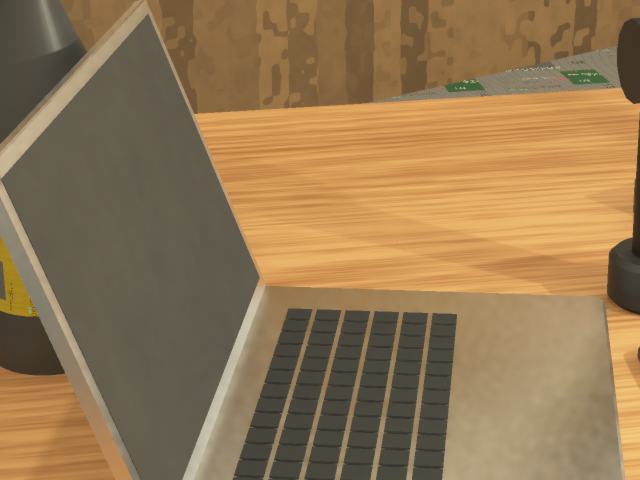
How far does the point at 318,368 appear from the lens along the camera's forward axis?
1.021 meters

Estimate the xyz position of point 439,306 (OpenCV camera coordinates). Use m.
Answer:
(0.079, 0.044, 1.110)

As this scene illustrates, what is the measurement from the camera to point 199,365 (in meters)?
0.961

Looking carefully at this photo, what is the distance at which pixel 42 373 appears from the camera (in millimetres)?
1046

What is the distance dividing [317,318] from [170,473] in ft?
0.815

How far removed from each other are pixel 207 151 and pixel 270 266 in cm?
13.2

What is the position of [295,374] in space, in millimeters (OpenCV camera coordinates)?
(-15, 81, 1016)

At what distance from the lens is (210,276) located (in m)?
1.033

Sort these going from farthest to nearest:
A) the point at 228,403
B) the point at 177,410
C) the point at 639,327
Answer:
the point at 639,327 > the point at 228,403 > the point at 177,410

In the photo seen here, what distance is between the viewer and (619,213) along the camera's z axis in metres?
1.306

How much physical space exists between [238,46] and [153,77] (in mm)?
2495

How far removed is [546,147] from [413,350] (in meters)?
0.467

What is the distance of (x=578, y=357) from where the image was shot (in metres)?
1.033

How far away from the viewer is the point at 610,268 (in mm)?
1134

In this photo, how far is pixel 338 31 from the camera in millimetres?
3674

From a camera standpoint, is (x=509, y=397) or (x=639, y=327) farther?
(x=639, y=327)

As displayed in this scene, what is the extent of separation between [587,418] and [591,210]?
1.253 ft

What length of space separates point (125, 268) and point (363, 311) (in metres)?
0.247

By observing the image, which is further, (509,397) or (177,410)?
(509,397)

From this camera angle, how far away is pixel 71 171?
2.833 ft

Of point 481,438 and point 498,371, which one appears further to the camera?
point 498,371

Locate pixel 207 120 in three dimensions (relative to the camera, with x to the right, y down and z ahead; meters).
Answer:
(-0.104, -0.110, 1.551)

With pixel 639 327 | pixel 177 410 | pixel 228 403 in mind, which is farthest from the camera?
pixel 639 327
